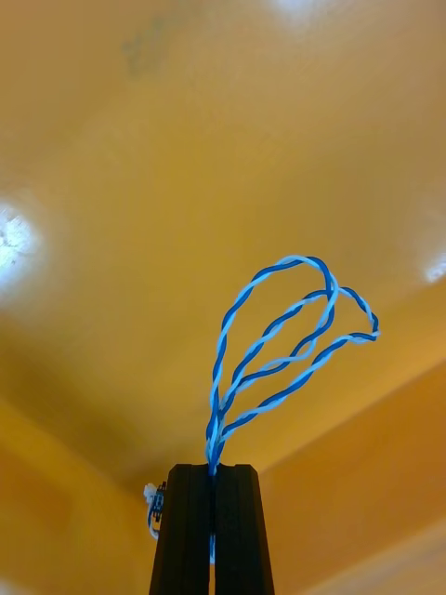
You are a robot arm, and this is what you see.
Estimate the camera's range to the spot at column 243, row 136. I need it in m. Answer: Roughly 0.146 m from the viewpoint.
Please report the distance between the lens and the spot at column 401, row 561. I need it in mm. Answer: It's roughly 158 mm from the lens.
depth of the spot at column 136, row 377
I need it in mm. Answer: That's 187 mm.
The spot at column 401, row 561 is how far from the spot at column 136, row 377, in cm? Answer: Around 14.6 cm, point to point.
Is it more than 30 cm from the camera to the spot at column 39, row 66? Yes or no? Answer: no
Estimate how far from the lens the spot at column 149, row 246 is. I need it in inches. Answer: It's about 6.3 in away.
